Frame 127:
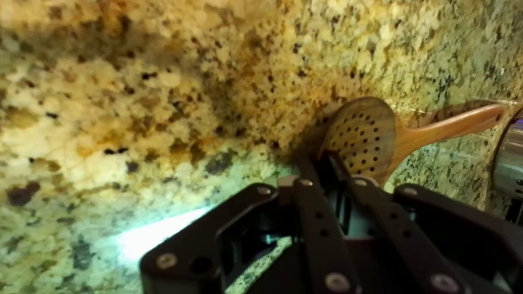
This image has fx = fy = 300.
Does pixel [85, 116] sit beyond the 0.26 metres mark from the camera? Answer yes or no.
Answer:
No
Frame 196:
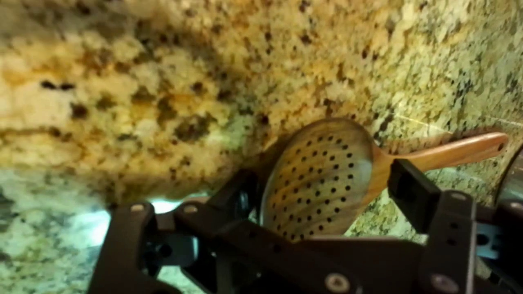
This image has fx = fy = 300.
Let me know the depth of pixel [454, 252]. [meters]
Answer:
0.078 metres
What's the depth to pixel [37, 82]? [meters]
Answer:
0.094 metres
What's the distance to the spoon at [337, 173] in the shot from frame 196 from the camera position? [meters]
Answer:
0.167 metres
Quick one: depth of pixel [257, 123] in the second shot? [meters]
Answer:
0.142 metres
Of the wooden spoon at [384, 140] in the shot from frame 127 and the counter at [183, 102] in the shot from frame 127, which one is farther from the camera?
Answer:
The wooden spoon
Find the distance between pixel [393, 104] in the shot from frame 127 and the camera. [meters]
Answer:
0.218 metres
